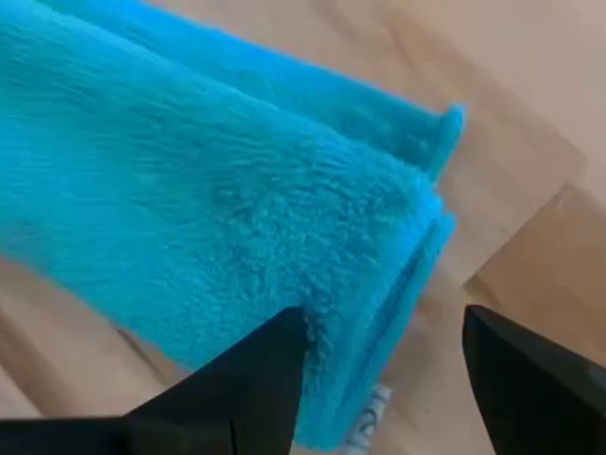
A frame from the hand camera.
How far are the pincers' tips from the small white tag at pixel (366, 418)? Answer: About 2.8 centimetres
